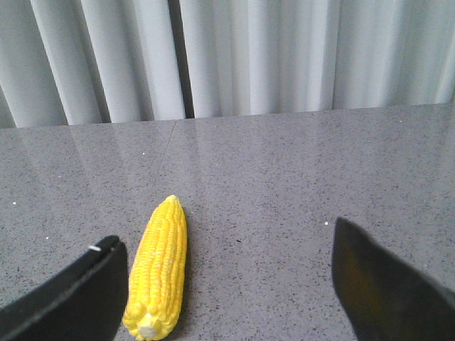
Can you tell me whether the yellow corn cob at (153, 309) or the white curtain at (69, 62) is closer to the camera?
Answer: the yellow corn cob
